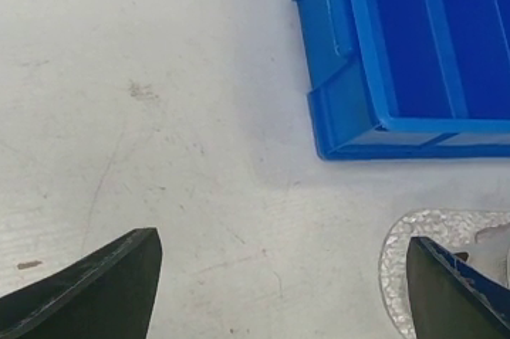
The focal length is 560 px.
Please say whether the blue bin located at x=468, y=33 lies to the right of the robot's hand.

Yes

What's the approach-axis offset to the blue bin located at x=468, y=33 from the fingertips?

14 in

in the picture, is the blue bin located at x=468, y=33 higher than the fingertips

Yes

